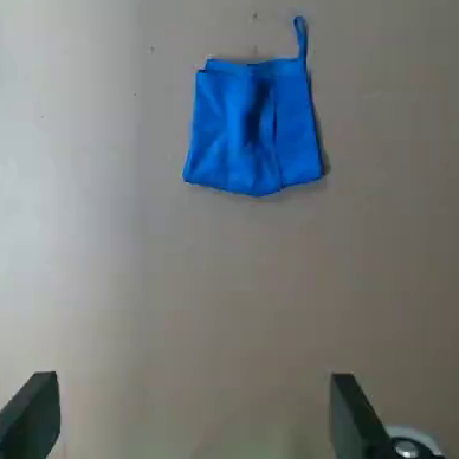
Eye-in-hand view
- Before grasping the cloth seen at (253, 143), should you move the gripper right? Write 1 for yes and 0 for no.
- 1
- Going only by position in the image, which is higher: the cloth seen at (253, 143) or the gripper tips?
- The cloth seen at (253, 143).
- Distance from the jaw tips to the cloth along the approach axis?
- 15.4in.
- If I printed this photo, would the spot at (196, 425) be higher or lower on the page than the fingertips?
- Lower.
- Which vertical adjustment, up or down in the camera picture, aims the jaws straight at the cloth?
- Up.
